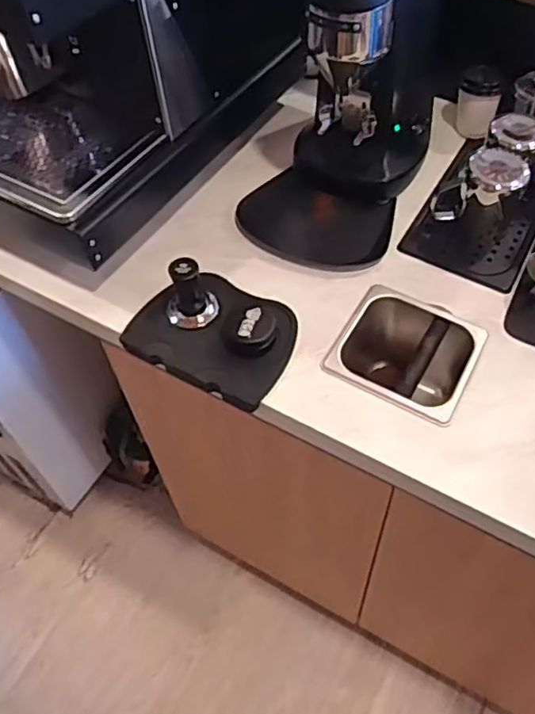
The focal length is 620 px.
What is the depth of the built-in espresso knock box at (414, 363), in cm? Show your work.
Endpoints: (346, 323), (468, 381)
Actual size ≈ 18.4 cm
Size in the image = √((468 − 346)² + (381 − 323)²) = 135 px
Depth = focal length × actual size / size in the image = 620 × 18.4 / 135 = 84.5 cm
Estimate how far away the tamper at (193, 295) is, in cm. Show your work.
Endpoints: (190, 257), (190, 330)
Actual size ≈ 9.0 cm
Size in the image = 330 − 257 = 73 px
Depth = focal length × actual size / size in the image = 620 × 9.0 / 73 = 76.4 cm
